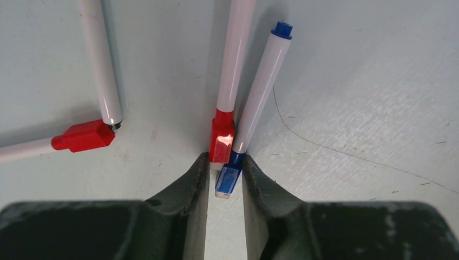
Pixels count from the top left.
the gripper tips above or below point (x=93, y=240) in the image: above
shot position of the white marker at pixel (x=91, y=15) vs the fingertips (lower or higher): higher
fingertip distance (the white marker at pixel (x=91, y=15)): 0.10 m
